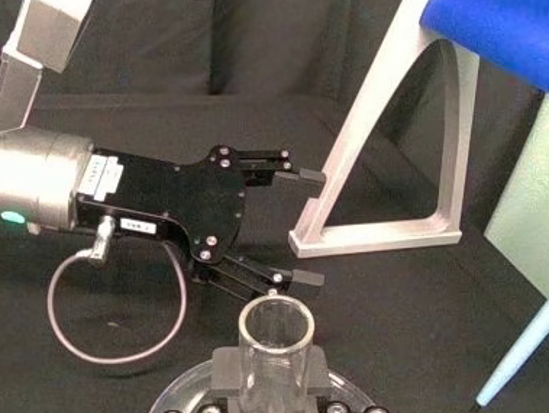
Quick one: depth of pixel (199, 176) (centimetres)?
34.8
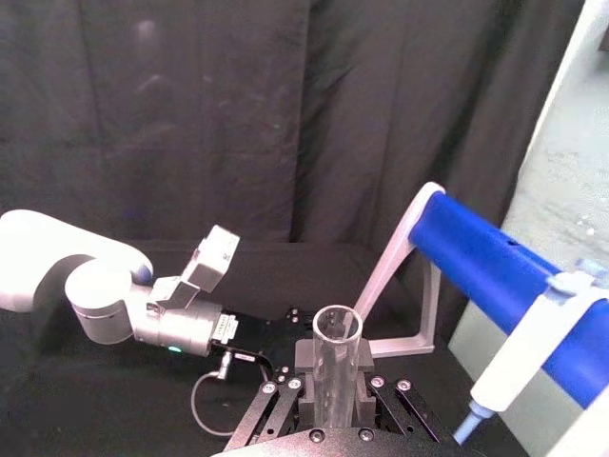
Quick one: depth of the tube at (335, 367) (centimetres)?
13.1
